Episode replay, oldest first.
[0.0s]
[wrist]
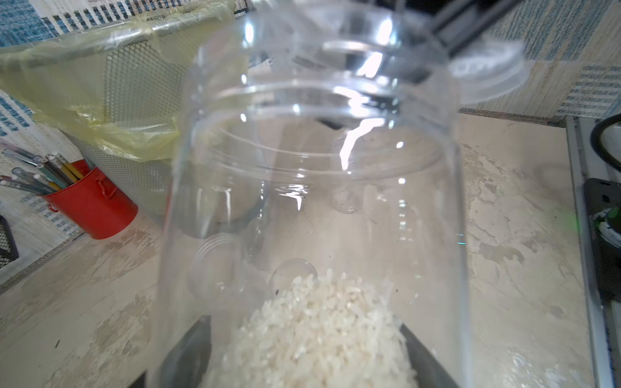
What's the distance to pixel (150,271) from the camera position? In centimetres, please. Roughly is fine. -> about 35 cm
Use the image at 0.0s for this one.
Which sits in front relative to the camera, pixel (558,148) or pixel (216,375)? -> pixel (216,375)
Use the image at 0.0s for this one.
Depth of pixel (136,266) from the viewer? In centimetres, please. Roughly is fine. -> about 36 cm
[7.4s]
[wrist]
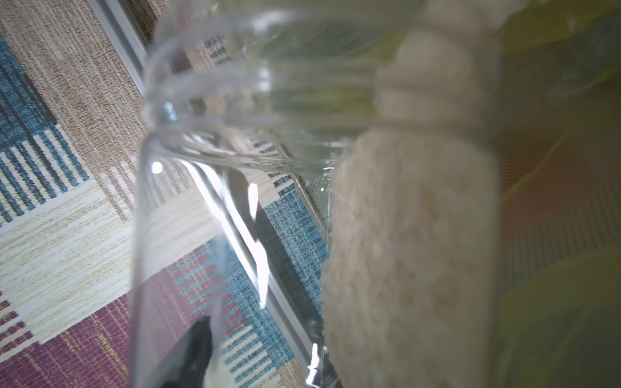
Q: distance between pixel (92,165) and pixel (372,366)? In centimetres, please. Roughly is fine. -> about 40 cm
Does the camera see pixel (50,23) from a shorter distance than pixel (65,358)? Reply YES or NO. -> YES
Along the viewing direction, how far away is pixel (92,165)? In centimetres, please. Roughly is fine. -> about 30 cm
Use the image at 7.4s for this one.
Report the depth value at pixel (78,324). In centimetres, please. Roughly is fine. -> about 32 cm
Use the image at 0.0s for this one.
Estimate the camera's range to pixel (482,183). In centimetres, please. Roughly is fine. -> about 37 cm
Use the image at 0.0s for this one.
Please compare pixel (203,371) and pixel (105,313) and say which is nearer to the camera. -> pixel (203,371)
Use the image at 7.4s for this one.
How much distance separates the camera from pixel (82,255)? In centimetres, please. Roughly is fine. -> about 31 cm
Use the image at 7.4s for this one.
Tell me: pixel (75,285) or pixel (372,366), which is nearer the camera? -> pixel (372,366)
